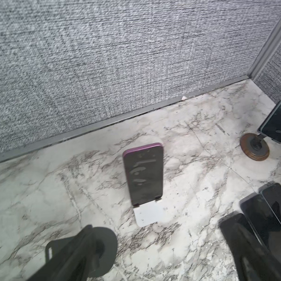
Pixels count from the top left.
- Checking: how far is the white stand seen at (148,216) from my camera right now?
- 36.4 cm
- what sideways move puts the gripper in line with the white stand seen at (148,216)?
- Left 2.8 cm
